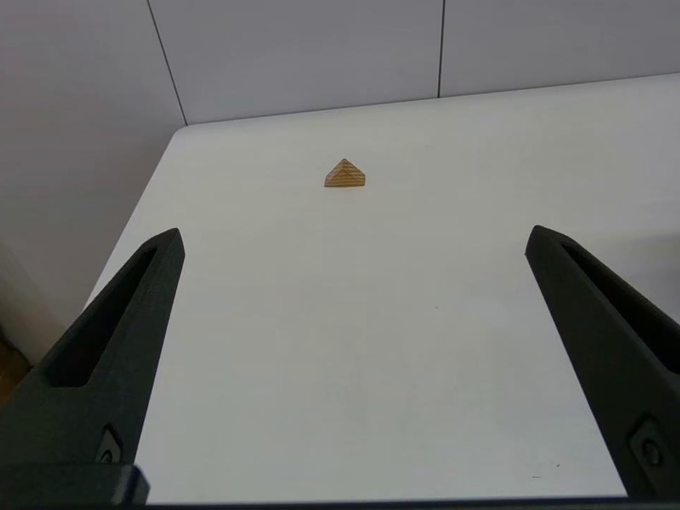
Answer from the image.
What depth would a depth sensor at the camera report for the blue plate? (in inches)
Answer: This photo doesn't show any blue plate.
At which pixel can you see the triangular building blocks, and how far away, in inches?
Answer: (345, 173), 21.4 in
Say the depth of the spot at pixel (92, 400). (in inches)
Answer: Approximately 2.7 in.
